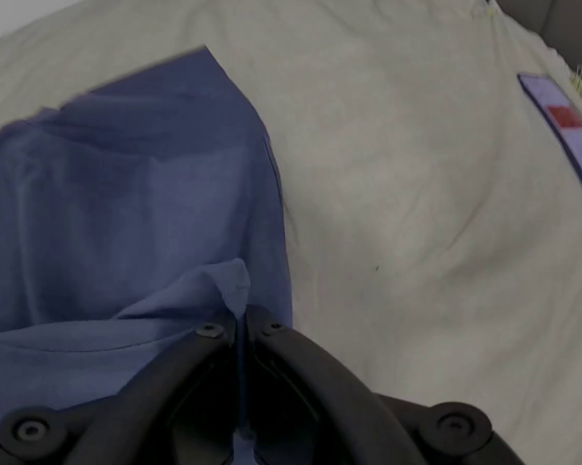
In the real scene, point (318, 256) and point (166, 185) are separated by 10 cm, point to point.
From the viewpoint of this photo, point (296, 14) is 31 cm away.
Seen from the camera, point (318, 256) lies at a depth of 16 cm.
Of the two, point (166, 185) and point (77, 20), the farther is point (77, 20).
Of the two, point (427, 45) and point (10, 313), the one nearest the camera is point (10, 313).
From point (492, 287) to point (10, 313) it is 29 cm.
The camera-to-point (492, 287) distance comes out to 15 cm.
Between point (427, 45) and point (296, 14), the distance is 17 cm.
